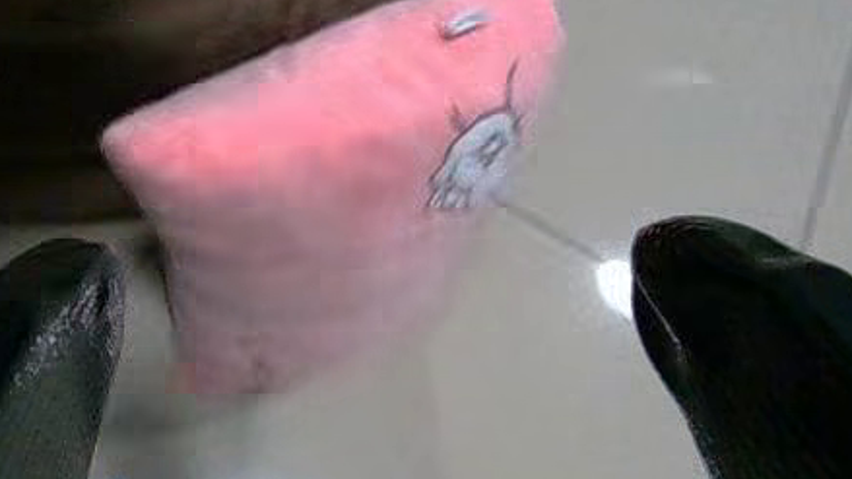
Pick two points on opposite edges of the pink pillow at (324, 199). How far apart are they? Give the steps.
True span ≈ 25.0 cm
Opposite edges: (167, 265), (534, 112)
Span in pixels = √((534 − 167)² + (265 − 112)²) = 398 px
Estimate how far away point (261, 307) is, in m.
0.511
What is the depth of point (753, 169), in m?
0.884
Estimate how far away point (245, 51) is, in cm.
50.1
